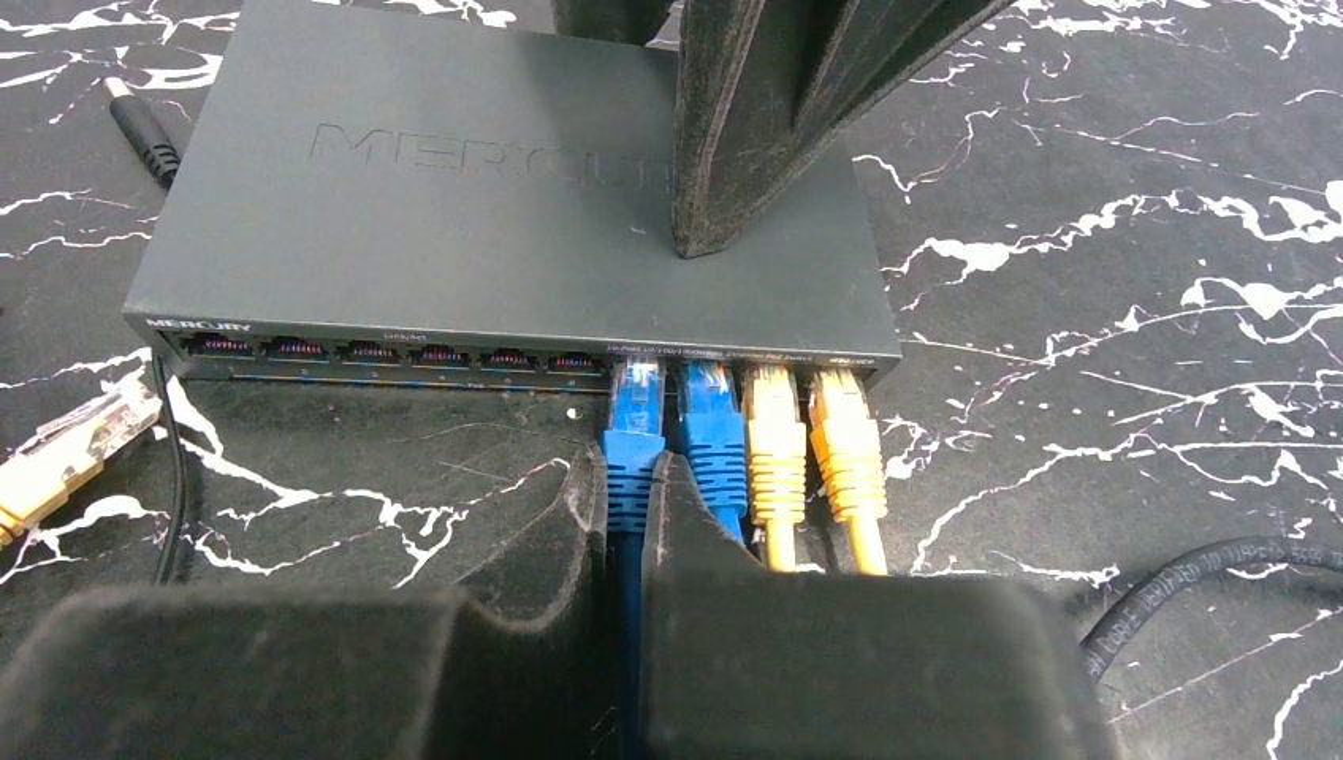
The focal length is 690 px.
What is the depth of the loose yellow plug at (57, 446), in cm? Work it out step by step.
Actual size ~ 1.4 cm
Edge pixels: (41, 427), (87, 481)
Apparent size = sqrt((87 - 41)**2 + (481 - 427)**2) = 71 px
Depth = focal length * actual size / apparent size = 690 * 1.4 / 71 = 13.6 cm
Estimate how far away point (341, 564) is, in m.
0.136
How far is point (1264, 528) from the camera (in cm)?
18.6
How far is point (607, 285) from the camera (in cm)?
15.0
